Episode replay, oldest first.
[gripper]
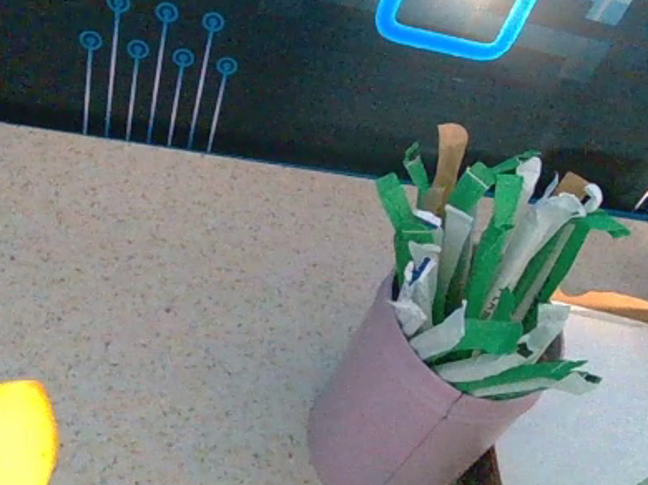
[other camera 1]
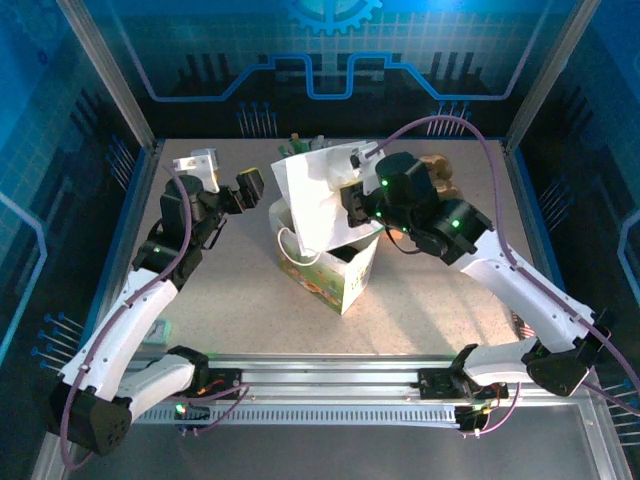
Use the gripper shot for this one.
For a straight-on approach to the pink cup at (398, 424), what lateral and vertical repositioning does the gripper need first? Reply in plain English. Adjust 0.5 inches right and 7.6 inches down.
